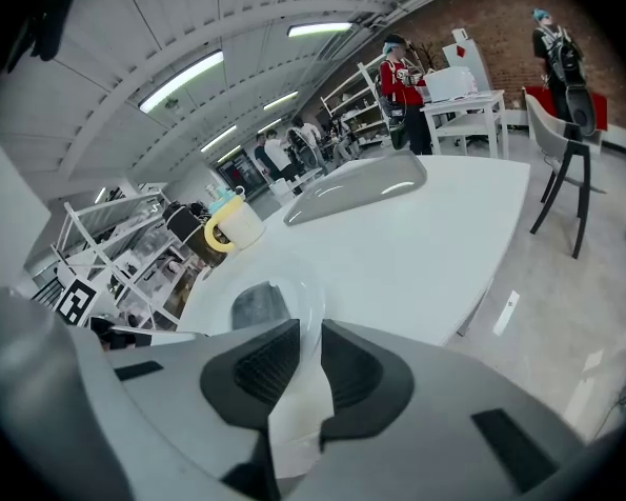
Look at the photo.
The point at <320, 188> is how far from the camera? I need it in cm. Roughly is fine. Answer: Roughly 51 centimeters.
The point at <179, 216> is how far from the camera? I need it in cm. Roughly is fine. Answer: Roughly 42 centimeters.
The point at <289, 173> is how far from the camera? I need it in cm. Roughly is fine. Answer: Roughly 279 centimeters.
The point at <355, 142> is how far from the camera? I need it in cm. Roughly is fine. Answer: Roughly 367 centimeters.
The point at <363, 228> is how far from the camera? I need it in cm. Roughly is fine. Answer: Roughly 26 centimeters.
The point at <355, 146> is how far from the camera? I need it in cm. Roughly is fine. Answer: Roughly 369 centimeters.
